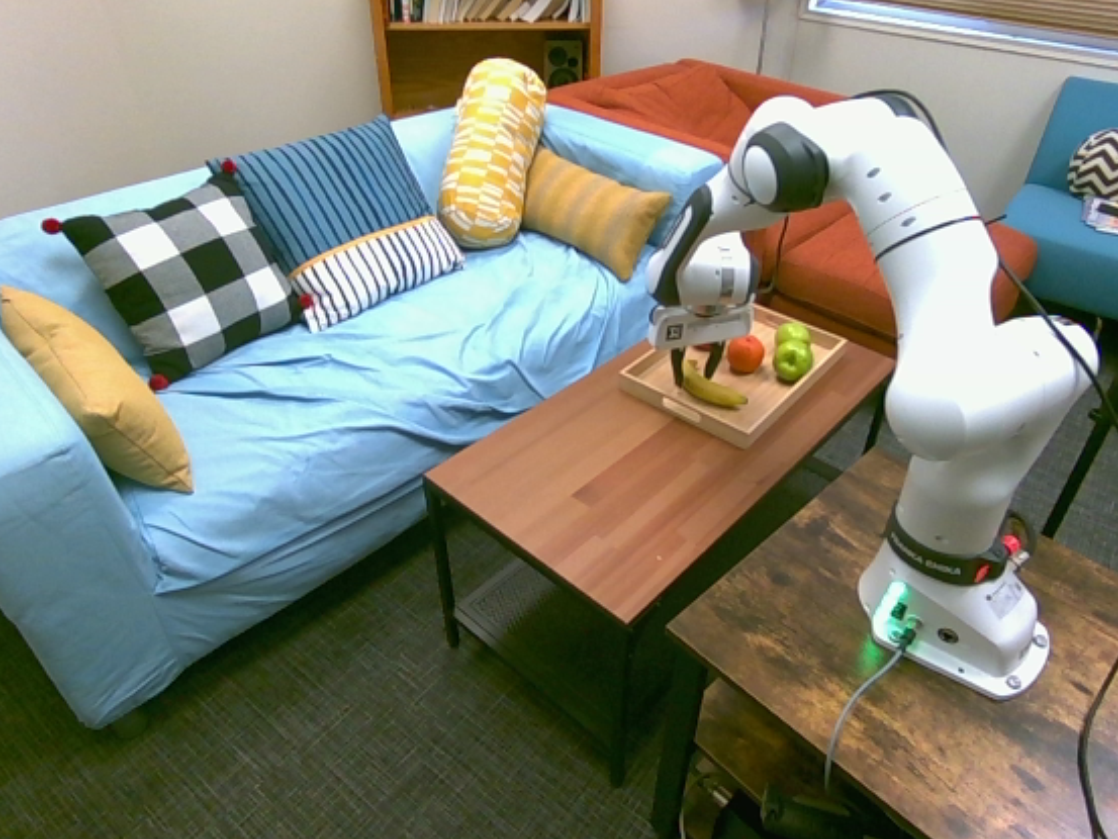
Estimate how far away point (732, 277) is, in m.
1.276
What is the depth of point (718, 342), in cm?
149.5
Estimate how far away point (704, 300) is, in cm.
128.6
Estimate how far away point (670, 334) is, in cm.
143.8
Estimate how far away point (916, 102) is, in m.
0.927
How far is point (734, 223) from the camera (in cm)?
112.8
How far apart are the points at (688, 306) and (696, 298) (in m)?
0.021
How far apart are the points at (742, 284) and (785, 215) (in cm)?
19.0
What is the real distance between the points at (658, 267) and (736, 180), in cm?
22.4
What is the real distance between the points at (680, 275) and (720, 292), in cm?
8.3
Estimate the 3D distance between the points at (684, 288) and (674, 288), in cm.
1.7
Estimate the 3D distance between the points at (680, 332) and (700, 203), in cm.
33.7
